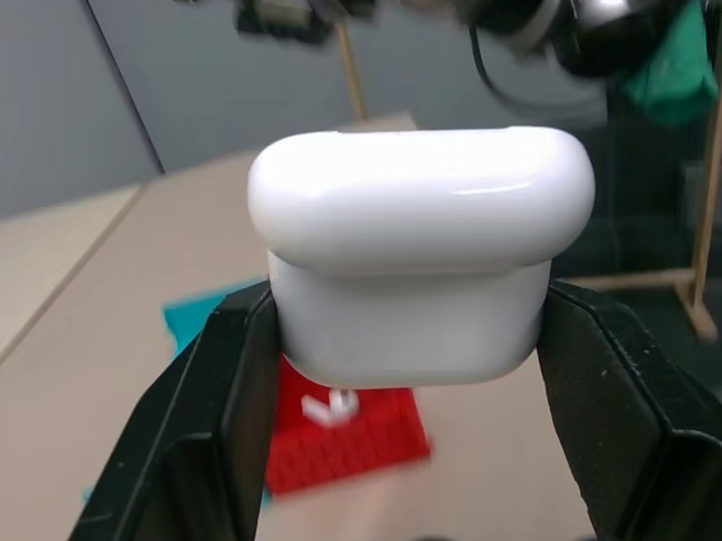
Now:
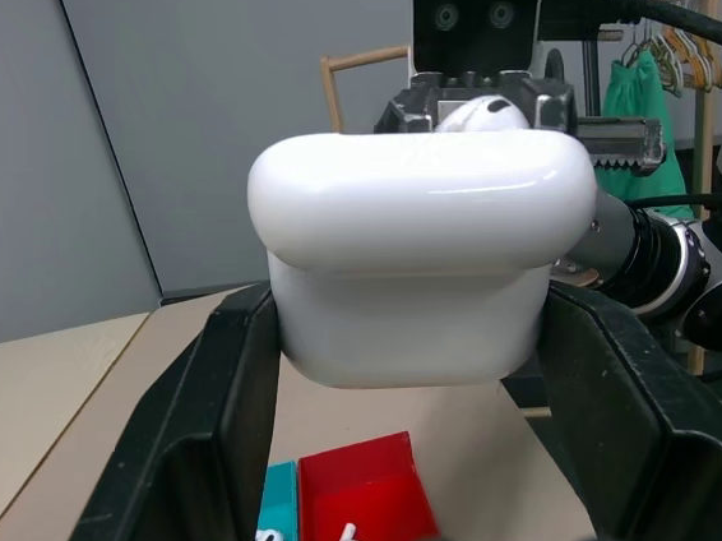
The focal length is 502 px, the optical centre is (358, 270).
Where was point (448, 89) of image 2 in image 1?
out of view
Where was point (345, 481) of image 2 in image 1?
hidden
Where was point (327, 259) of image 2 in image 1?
moved
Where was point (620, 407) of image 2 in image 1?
on the gripper
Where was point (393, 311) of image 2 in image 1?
moved
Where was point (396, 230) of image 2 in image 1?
moved
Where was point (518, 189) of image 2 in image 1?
moved
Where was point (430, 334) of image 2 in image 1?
moved
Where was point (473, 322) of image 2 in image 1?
moved
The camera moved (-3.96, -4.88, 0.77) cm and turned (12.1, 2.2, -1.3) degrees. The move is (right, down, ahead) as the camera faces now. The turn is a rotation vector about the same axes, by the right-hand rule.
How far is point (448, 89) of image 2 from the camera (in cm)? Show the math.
Match in image 1: out of view, so can't triangulate
Depth by eye ~ 14.6 cm
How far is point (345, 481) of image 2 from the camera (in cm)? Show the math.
Match in image 1: hidden, so can't triangulate
Depth by eye ~ 31.4 cm
